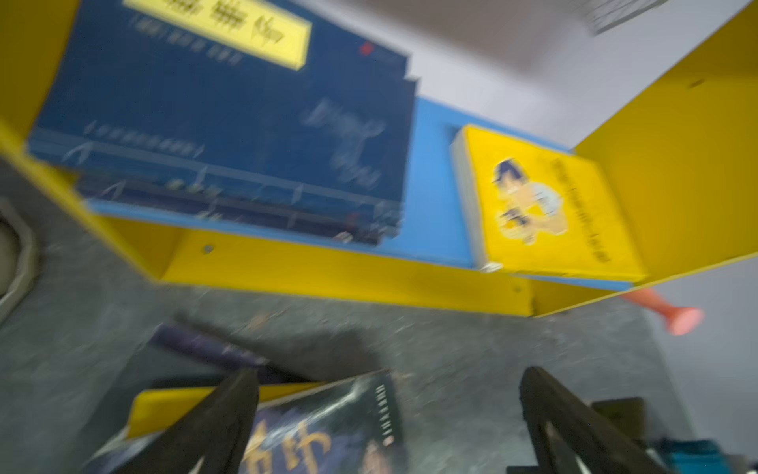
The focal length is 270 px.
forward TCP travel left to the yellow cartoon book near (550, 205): 20.0 cm
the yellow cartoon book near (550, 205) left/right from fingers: 18.0 cm to the right
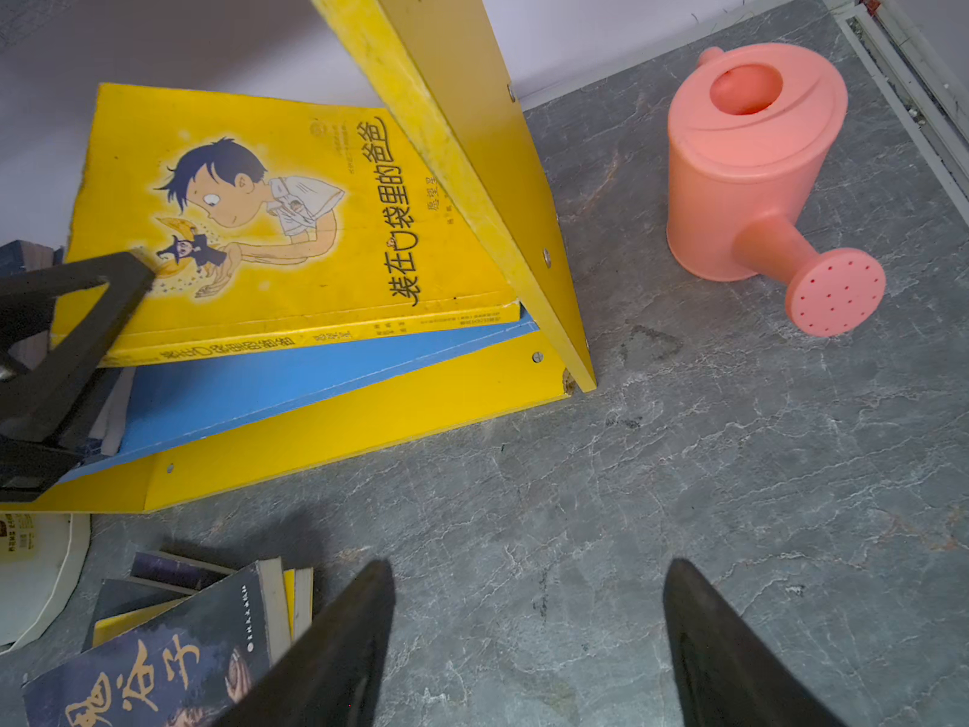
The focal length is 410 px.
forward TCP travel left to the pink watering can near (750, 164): 18.9 cm
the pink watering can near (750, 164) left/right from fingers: 13.0 cm to the right
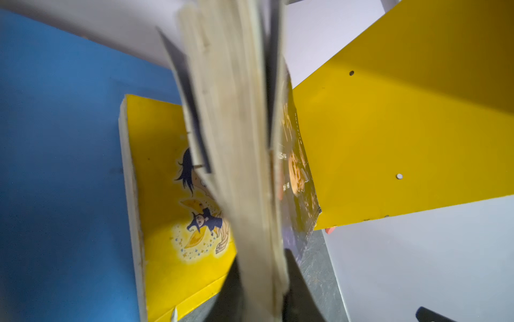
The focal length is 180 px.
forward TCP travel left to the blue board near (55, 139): 4.7 cm
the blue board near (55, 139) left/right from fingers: 12.8 cm to the left
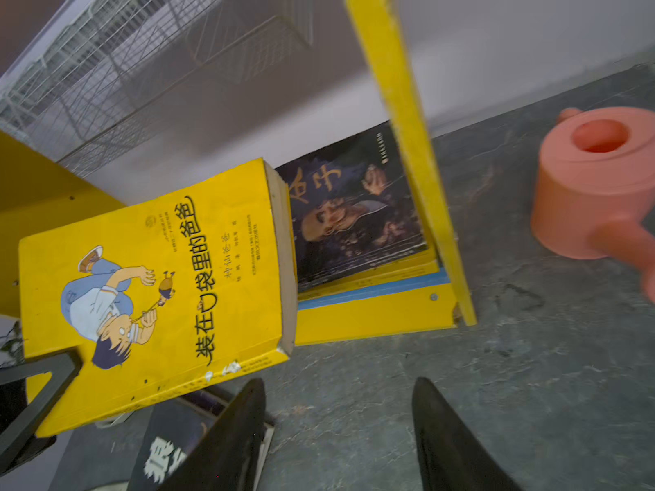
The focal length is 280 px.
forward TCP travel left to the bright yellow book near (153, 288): 10.9 cm
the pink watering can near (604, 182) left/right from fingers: 22.6 cm to the right
